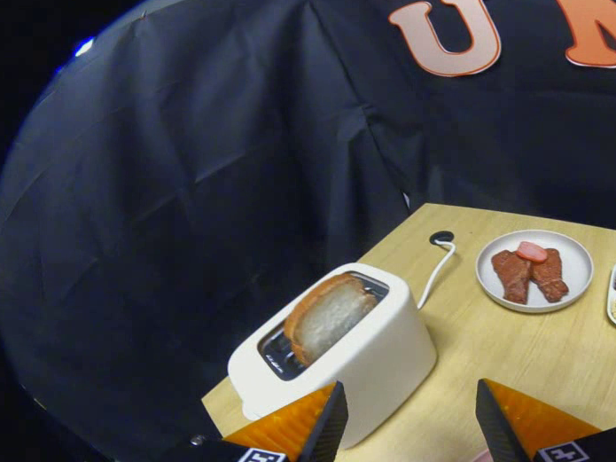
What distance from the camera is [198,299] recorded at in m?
0.864

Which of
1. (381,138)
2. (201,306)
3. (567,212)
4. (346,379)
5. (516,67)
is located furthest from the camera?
(381,138)

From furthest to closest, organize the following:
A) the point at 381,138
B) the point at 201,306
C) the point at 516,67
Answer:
the point at 381,138
the point at 201,306
the point at 516,67

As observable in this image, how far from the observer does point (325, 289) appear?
0.815 ft

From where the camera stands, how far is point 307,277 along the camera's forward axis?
41.63 inches

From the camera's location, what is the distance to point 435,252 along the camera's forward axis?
56.5cm

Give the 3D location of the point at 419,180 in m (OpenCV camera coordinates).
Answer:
(0.389, -0.218, 0.986)

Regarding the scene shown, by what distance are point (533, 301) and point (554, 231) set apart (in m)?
0.237

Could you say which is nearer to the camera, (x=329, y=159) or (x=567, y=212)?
(x=567, y=212)

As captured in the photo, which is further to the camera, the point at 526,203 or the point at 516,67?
the point at 526,203

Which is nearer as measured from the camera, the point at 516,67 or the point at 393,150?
the point at 516,67

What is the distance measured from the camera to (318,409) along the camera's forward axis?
0.105m

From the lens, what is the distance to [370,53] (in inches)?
31.45

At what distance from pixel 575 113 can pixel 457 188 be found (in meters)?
0.520

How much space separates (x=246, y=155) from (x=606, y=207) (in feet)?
3.312

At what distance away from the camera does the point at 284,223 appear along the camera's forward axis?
99.5cm

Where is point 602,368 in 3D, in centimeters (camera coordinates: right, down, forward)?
(33.7, 18.6, 17.2)

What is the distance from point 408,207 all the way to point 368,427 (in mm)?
950

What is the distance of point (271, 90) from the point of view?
2.943ft

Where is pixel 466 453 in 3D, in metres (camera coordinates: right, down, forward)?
(0.147, 0.281, 0.192)

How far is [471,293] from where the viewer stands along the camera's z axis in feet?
1.356

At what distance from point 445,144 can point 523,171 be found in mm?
284

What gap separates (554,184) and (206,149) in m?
0.971
